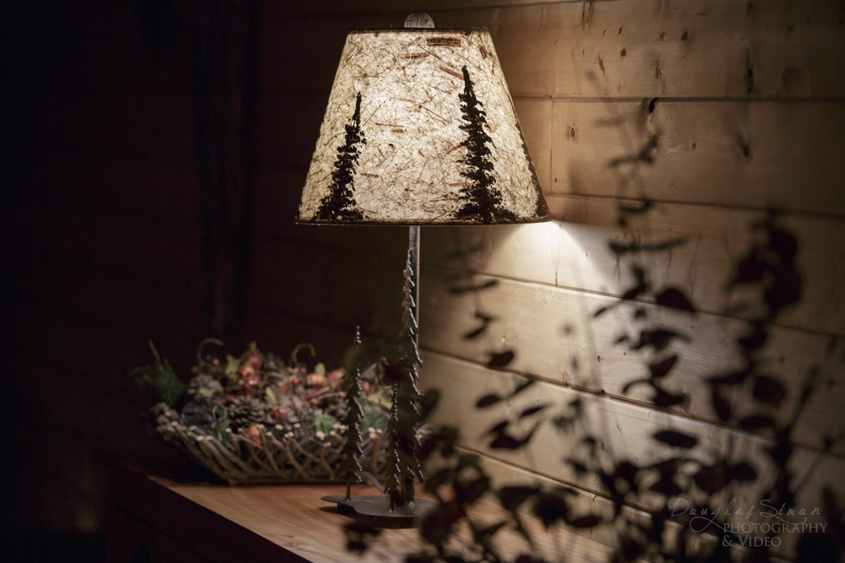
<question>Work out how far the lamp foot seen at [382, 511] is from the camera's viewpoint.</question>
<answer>5.5 ft</answer>
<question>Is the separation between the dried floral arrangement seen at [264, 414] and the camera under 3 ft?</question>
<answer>Nope</answer>
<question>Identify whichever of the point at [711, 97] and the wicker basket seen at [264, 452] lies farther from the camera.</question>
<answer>The wicker basket seen at [264, 452]</answer>
